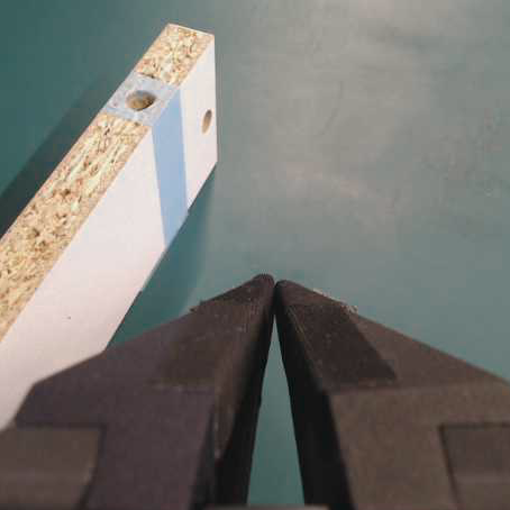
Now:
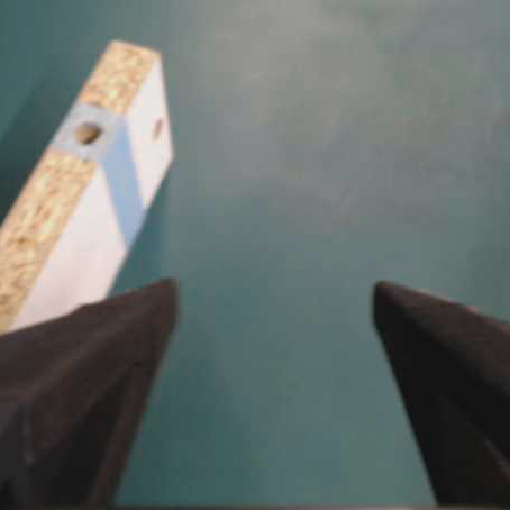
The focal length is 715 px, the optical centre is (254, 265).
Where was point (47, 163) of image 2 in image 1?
[98, 124]
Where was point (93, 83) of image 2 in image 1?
[148, 57]
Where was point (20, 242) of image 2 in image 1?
[65, 193]
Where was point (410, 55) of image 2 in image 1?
[460, 80]
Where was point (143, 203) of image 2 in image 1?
[187, 193]
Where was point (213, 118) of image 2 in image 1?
[261, 127]
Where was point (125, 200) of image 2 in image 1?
[170, 184]
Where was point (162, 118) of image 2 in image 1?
[211, 110]
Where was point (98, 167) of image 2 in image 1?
[148, 132]
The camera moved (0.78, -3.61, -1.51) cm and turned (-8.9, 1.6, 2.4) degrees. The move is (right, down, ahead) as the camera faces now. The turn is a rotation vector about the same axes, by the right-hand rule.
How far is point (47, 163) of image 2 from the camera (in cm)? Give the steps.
Same point in image 1: (98, 124)
Lens distortion: small
Without the rotation = (98, 124) rotated by (8.9, -1.6, -2.4) degrees = (61, 10)
Parallax in y = 10 - 163 = -153 px
Pixels from centre = 10 - 265 = -255 px
Depth = (focal length * move down - pixels from centre * move ahead) / parallax = (715 * (-3.61) - (-255) * (-1.51)) / (-153) = (-2581.15 - 385.05) / (-153) = -2966.2 / (-153) = 19.4 cm
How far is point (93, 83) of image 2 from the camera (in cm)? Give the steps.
Same point in image 1: (148, 57)
Lens distortion: small
Without the rotation = (148, 57) rotated by (8.9, -1.6, -2.4) degrees = (109, -66)
Parallax in y = -66 - 83 = -149 px
Pixels from centre = -66 - 265 = -331 px
Depth = (focal length * move down - pixels from centre * move ahead) / parallax = (715 * (-3.61) - (-331) * (-1.51)) / (-149) = (-2581.15 - 499.81) / (-149) = -3080.96 / (-149) = 20.7 cm
